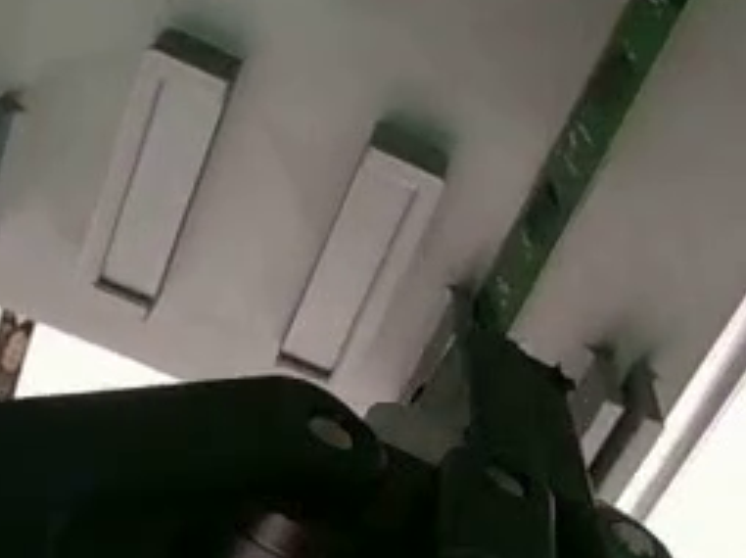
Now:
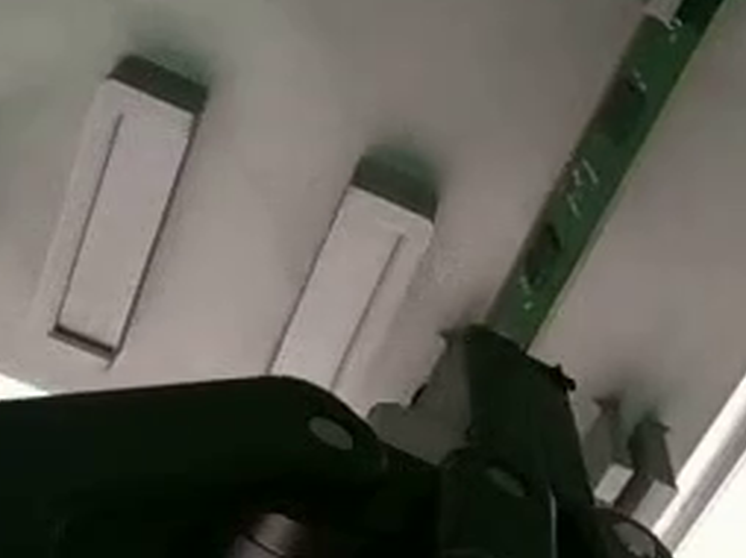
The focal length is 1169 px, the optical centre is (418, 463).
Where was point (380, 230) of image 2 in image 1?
[395, 188]
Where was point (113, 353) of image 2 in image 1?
[150, 303]
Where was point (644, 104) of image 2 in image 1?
[632, 72]
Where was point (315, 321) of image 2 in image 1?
[335, 273]
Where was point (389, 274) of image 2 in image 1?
[403, 229]
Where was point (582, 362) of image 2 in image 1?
[580, 312]
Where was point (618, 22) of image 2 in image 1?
out of view
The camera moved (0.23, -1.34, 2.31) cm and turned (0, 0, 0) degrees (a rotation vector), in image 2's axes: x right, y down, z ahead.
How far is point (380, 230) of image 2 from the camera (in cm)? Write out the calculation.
In image 1: (395, 188)
Lens distortion: small
Corrected for the turn = (395, 188) rotated by (0, 0, 0) degrees = (395, 188)
Disparity in y = 188 - 230 = -42 px
Pixels from centre = 188 - 463 = -275 px
Depth = (focal length * move down - pixels from centre * move ahead) / disparity = (1169 * (-1.34) - (-275) * 2.31) / (-42) = (-1566.46 - (-635.25)) / (-42) = -931.21 / (-42) = 22.2 cm
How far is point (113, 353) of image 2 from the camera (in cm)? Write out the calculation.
In image 1: (150, 303)
Lens distortion: small
Corrected for the turn = (150, 303) rotated by (0, 0, 0) degrees = (150, 303)
Disparity in y = 303 - 353 = -50 px
Pixels from centre = 303 - 463 = -160 px
Depth = (focal length * move down - pixels from centre * move ahead) / disparity = (1169 * (-1.34) - (-160) * 2.31) / (-50) = (-1566.46 - (-369.6)) / (-50) = -1196.86 / (-50) = 23.9 cm
